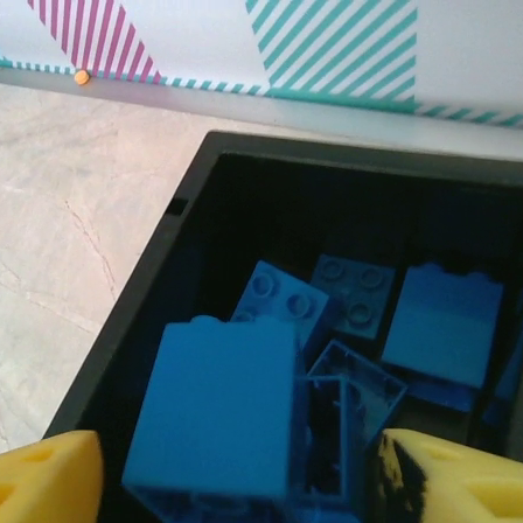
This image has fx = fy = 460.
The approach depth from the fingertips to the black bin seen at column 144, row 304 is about 57 mm.
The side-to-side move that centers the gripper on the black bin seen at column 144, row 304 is 29 mm to the left.
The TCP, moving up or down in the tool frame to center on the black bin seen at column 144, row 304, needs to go 3 mm up.
